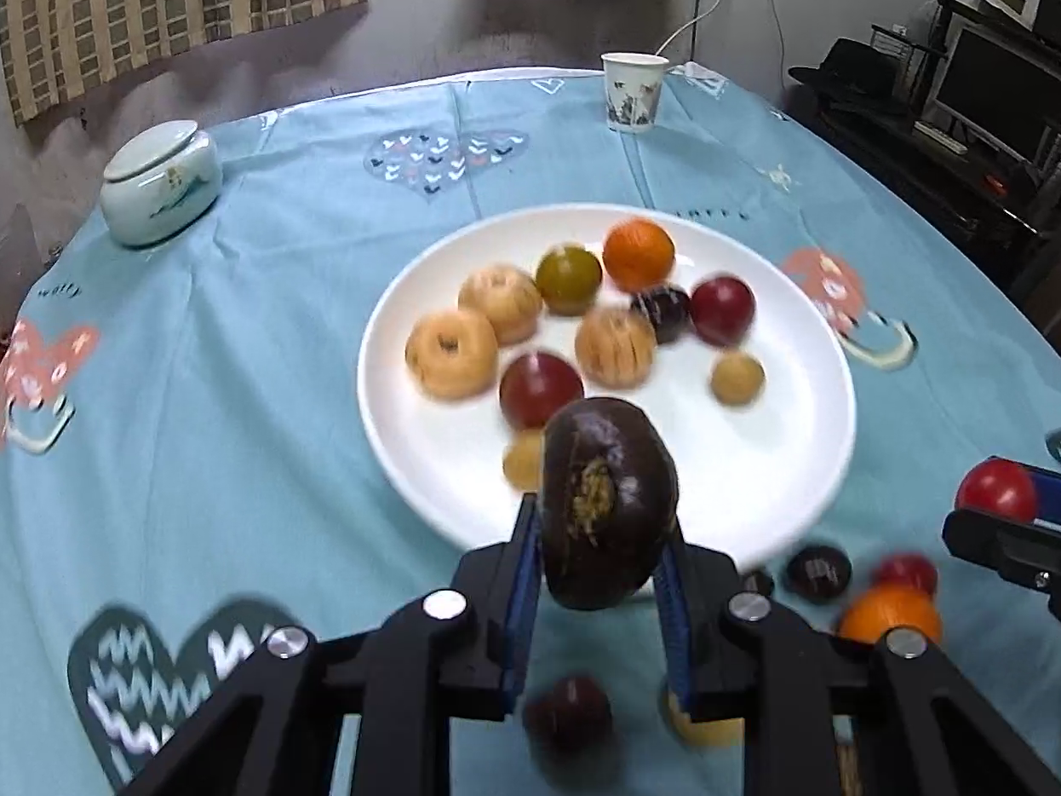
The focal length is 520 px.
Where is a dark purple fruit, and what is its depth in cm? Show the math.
Pixel: (610, 484)
Opposite edges: (539, 499), (676, 510)
Apparent size = √((676 − 539)² + (510 − 499)²) = 137 px
True size ≈ 2.6 cm
Distance = focal length × true size / apparent size = 520 × 2.6 / 137 = 9.9 cm
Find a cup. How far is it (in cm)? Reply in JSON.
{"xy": [634, 76], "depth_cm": 47.9}
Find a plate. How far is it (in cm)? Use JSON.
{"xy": [762, 469], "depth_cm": 24.7}
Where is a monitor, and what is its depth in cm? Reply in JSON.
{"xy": [994, 88], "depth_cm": 95.3}
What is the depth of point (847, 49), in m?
1.003
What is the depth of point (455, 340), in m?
0.247
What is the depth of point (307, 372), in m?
0.267
